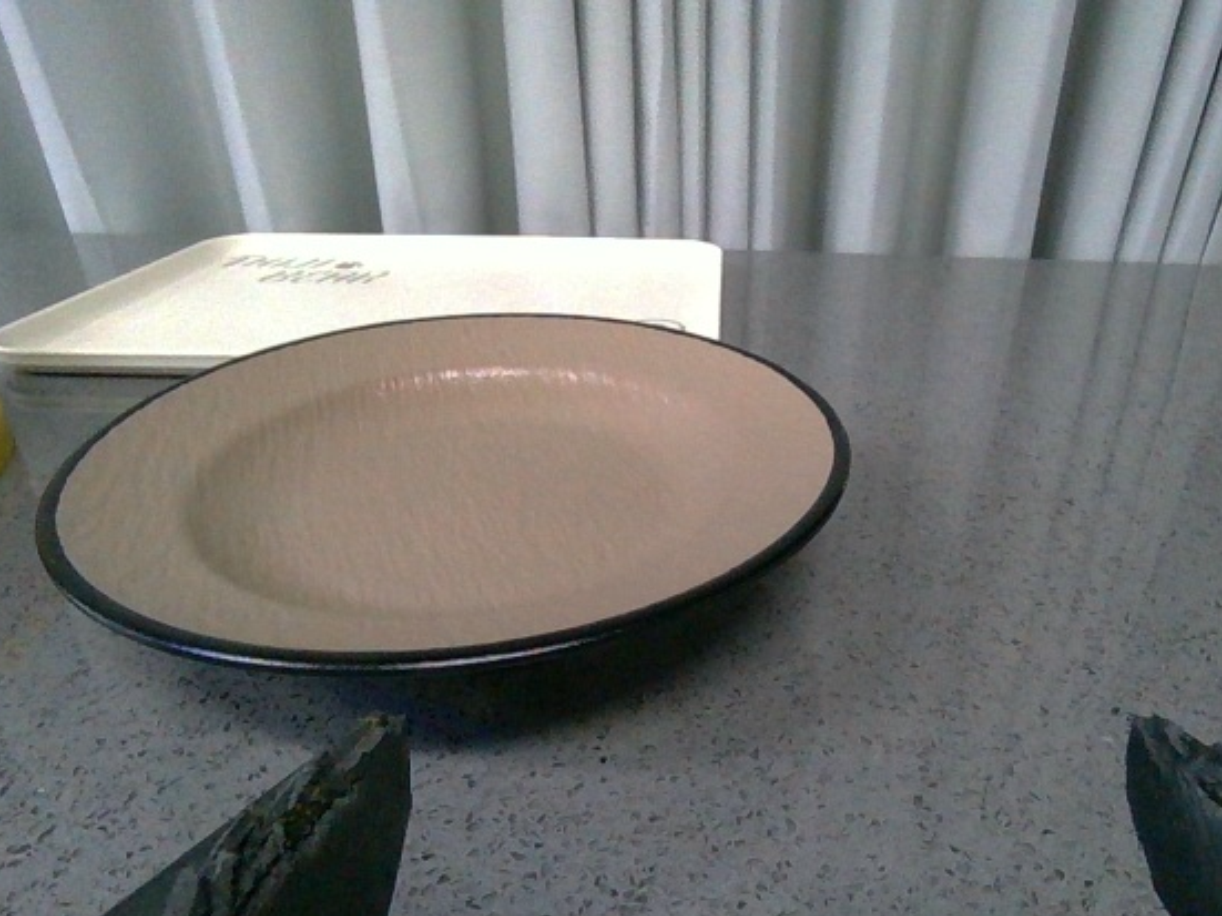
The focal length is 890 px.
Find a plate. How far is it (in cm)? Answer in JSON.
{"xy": [446, 477], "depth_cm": 30.6}
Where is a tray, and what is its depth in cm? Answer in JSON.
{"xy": [367, 289], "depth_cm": 57.7}
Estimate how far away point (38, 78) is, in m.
0.667
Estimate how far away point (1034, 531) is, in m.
0.316
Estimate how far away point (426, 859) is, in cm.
18.7
